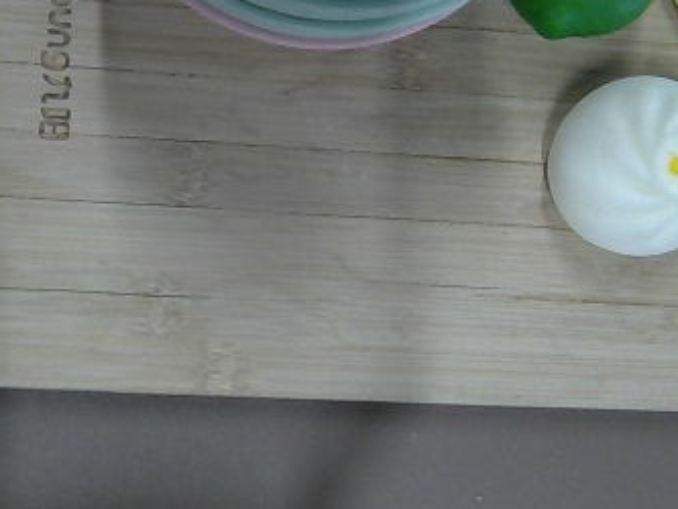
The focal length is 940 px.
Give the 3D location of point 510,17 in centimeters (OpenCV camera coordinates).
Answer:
(5.9, -8.2, 33.1)

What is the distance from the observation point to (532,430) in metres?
0.358

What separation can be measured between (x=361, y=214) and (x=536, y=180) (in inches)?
2.48

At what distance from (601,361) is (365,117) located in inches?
4.76

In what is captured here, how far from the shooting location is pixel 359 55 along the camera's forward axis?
32.2 centimetres

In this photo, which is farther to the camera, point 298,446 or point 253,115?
point 298,446

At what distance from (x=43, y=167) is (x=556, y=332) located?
0.613ft

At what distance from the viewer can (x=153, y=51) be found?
1.015 feet

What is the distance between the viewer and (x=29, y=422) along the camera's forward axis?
1.064 ft

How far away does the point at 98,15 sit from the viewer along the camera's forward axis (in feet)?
1.002

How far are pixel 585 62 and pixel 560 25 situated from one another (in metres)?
0.037

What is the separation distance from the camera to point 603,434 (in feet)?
1.190

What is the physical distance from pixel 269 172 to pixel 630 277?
13.3cm

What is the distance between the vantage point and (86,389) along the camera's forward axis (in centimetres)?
32.7

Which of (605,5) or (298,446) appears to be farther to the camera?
(298,446)

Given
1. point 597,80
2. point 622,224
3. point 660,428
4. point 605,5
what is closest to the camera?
point 605,5

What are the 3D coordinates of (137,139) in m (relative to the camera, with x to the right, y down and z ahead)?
(-0.068, -0.039, 0.310)

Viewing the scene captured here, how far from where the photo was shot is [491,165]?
333 millimetres

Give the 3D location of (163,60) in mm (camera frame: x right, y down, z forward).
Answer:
(-59, -65, 310)

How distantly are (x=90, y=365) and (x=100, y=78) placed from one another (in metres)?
0.097

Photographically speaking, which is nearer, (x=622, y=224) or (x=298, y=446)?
(x=622, y=224)

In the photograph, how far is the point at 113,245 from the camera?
31.1 cm

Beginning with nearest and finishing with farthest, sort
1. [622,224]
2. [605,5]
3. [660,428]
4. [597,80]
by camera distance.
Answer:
[605,5] < [622,224] < [597,80] < [660,428]
